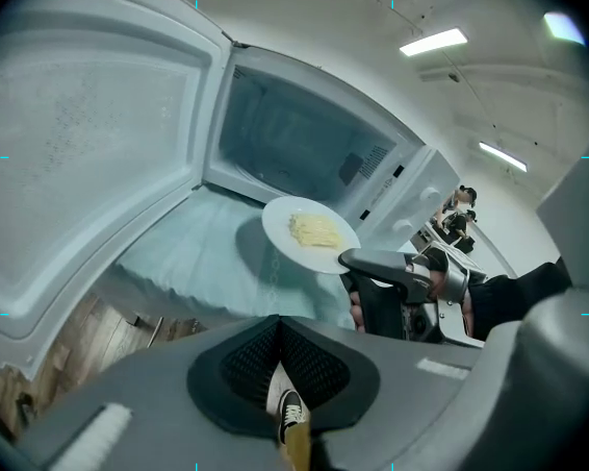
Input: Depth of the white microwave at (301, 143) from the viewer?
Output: 42.6 cm, roughly.
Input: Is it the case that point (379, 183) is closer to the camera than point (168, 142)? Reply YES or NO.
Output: NO.
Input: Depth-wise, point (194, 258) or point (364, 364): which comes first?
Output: Point (364, 364) is closest.
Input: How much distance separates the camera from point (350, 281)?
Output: About 19.3 cm.
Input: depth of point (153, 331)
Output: Estimated at 50.7 cm.
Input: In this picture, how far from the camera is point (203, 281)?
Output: That's 15.1 cm.
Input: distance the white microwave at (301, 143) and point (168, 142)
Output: Close to 37.0 cm.
